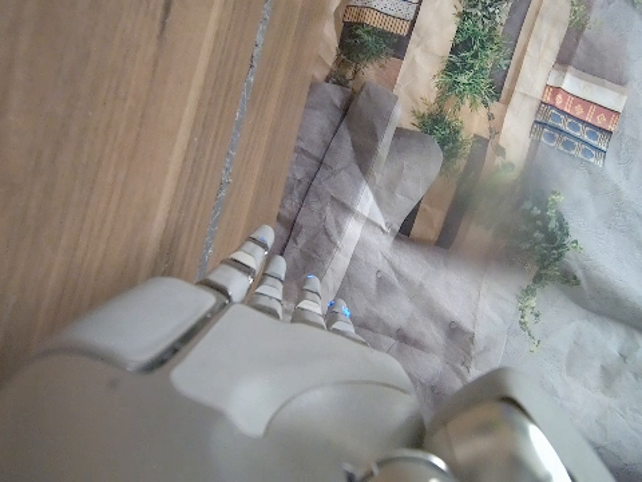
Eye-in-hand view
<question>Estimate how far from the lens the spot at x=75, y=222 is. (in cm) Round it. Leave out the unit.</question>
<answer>13</answer>
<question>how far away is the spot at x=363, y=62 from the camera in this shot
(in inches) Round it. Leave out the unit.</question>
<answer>21</answer>
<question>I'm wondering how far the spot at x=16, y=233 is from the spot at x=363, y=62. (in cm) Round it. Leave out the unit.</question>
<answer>54</answer>
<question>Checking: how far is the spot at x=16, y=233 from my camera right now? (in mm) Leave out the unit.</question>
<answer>110</answer>
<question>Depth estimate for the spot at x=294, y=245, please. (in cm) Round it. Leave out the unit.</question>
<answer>53</answer>
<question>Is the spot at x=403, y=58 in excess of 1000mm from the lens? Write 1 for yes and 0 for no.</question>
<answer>0</answer>
